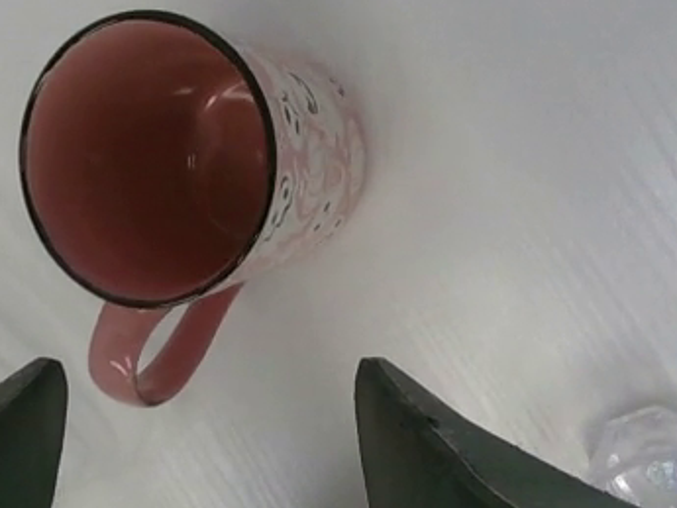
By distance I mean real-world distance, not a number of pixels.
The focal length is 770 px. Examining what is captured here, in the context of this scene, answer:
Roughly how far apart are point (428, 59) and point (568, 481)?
24.4 centimetres

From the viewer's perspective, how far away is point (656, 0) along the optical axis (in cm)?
29.1

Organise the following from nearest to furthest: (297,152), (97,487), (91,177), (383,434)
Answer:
(383,434), (297,152), (91,177), (97,487)

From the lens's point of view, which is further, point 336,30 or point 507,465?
point 336,30

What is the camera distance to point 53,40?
1.159ft

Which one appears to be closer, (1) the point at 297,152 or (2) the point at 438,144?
(1) the point at 297,152

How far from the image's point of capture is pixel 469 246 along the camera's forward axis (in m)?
0.317

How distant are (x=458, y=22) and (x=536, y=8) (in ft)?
0.094

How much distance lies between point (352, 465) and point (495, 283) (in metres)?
0.101

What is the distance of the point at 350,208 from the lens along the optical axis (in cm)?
31.8

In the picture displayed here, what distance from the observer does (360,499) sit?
1.120ft

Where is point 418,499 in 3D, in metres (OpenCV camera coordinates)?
(0.010, 0.033, 0.104)

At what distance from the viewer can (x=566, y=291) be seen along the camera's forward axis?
310 mm

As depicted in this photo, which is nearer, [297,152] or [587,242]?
[297,152]

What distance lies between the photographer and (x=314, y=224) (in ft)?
0.883

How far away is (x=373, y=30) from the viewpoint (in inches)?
12.45

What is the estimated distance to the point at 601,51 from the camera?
0.297 metres

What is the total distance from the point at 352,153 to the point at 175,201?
0.244ft

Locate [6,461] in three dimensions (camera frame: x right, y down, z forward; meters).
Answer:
(-0.046, 0.029, 0.101)

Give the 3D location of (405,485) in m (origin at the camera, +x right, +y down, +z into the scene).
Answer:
(0.009, 0.033, 0.111)

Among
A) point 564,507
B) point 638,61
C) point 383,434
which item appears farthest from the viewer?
point 638,61

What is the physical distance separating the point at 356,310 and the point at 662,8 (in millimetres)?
159
